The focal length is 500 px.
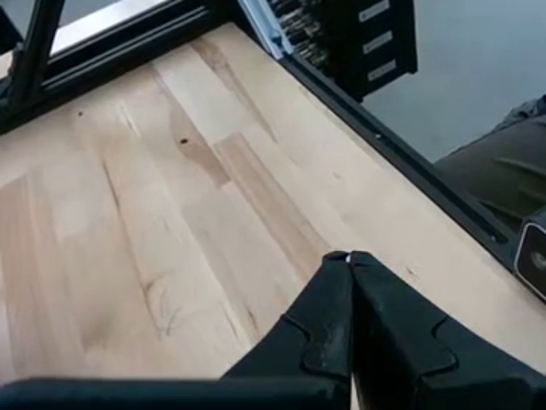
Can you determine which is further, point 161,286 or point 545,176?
point 545,176

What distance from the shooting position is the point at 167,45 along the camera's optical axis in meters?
0.521

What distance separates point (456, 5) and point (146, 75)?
1.701 metres

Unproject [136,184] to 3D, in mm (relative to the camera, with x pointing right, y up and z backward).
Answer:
(-107, 17, -400)

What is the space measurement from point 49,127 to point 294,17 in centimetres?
30.1

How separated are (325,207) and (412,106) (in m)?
1.299

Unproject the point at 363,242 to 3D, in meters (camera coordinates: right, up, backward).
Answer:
(0.056, -0.023, -0.306)

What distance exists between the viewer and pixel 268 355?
0.064m

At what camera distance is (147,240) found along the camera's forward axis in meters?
0.358

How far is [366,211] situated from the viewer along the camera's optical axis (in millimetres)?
321

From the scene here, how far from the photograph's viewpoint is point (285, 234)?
0.327 m

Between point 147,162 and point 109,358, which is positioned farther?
point 147,162

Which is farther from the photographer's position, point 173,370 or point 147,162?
point 147,162

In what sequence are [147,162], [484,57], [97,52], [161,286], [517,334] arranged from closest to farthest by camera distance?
[517,334] → [161,286] → [147,162] → [97,52] → [484,57]

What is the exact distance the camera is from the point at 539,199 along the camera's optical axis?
559 mm

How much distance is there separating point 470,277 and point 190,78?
1.068 ft

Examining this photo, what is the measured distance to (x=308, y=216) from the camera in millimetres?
331

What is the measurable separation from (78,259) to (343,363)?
335mm

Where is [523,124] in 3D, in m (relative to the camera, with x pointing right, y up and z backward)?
(0.320, 0.102, -0.609)

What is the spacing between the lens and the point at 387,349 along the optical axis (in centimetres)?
7.2

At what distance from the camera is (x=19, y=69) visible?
1.583 ft

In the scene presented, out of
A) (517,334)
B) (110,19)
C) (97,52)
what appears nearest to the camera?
(517,334)

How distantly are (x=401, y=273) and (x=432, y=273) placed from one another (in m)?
0.017
